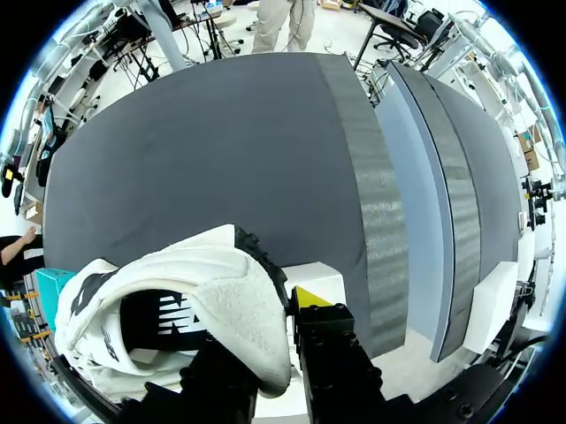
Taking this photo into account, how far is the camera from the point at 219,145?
0.409 meters

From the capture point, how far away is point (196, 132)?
0.412 m

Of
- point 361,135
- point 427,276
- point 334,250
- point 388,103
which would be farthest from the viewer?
point 388,103

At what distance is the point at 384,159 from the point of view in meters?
0.426

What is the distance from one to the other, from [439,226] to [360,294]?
409 millimetres

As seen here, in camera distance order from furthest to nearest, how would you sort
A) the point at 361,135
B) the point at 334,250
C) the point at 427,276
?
1. the point at 427,276
2. the point at 361,135
3. the point at 334,250

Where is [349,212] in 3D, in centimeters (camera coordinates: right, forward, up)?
(15.4, 40.2, 1.0)

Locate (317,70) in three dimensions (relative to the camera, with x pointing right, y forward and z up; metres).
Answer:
(0.113, 0.453, 0.468)

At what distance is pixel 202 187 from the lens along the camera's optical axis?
397 millimetres

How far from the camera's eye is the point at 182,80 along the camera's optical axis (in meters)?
0.432

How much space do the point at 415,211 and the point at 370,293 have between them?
0.430 metres

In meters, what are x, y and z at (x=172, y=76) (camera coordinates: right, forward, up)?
(-0.388, 0.434, 0.499)

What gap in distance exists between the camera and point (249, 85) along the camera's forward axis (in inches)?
17.11

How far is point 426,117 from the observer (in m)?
0.460

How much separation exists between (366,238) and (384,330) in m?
0.266

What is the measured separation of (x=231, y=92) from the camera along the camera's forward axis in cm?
43.0

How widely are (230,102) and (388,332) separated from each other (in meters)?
0.762

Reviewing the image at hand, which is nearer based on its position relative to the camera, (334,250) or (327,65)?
(334,250)

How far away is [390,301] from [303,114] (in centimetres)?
53.1

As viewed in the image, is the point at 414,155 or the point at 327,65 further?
the point at 414,155

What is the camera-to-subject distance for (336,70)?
0.459m

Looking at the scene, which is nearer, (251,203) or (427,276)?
(251,203)

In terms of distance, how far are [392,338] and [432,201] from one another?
1.565 ft
